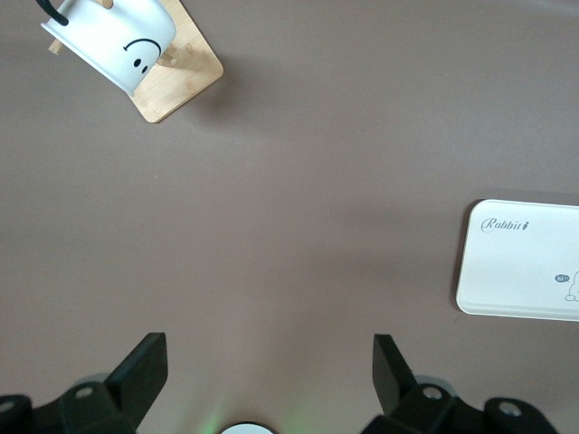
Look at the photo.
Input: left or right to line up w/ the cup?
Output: Confirmed: left.
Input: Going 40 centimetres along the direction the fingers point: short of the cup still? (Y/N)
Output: N
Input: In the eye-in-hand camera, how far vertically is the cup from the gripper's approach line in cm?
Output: Estimate: 21.5 centimetres up.
